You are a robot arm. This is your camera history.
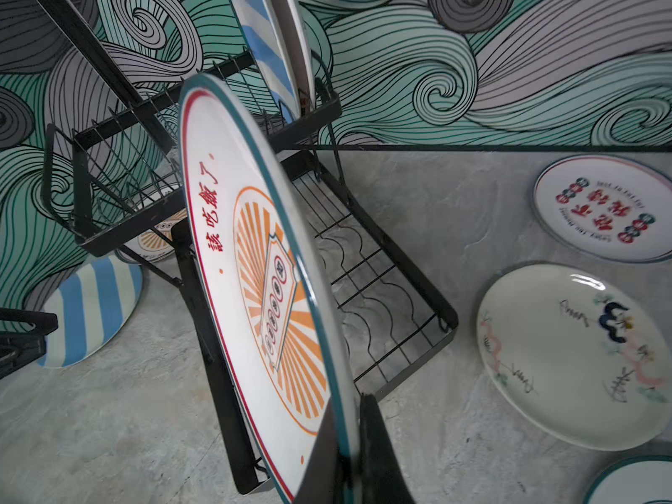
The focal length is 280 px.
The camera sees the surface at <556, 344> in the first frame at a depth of 33.6 centimetres.
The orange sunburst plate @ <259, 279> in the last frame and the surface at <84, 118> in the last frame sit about 75.4 centimetres from each other.
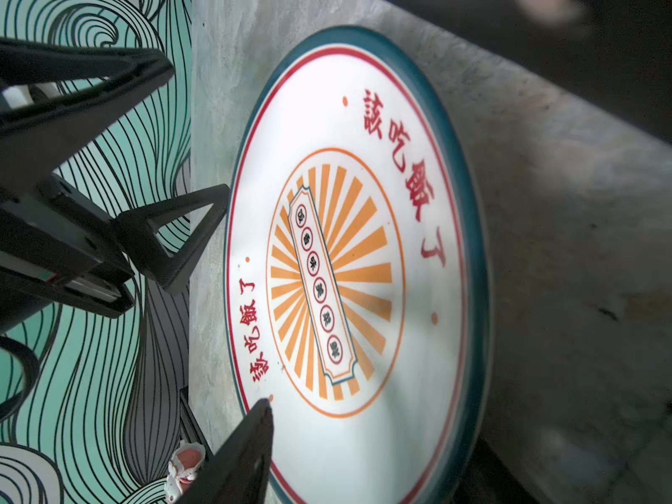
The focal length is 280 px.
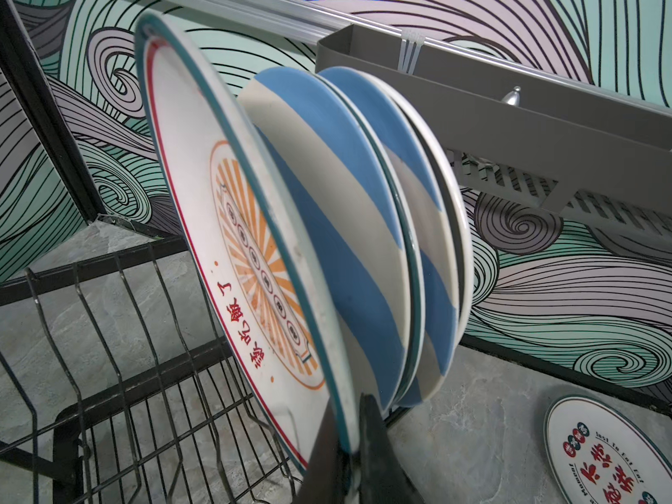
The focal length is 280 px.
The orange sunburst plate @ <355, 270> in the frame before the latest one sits 12.3 centimetres from the camera.
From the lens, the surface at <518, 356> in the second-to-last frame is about 8.0 centimetres away.
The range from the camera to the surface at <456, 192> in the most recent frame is 10.2 centimetres.
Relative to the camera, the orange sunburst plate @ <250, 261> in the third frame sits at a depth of 16.5 centimetres.
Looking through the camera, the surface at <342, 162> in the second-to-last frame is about 12.4 centimetres away.
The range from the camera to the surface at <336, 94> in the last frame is 10.6 centimetres.
